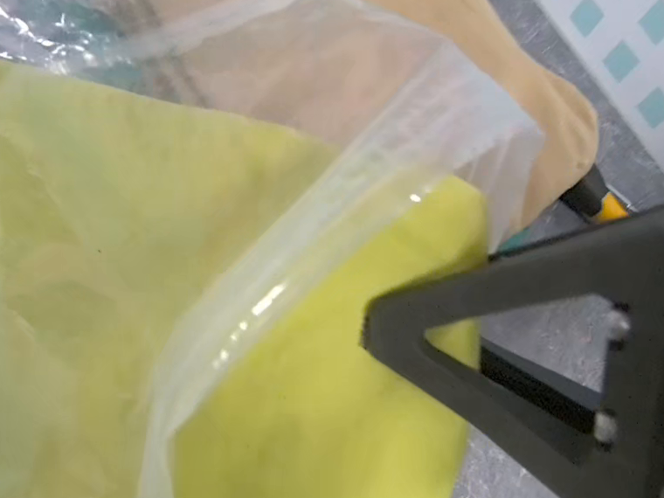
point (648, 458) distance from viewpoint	4.5 in
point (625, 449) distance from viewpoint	4.6 in
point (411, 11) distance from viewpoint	16.6 in
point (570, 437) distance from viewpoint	5.2 in
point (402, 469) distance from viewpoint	6.5 in
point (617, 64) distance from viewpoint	26.2 in
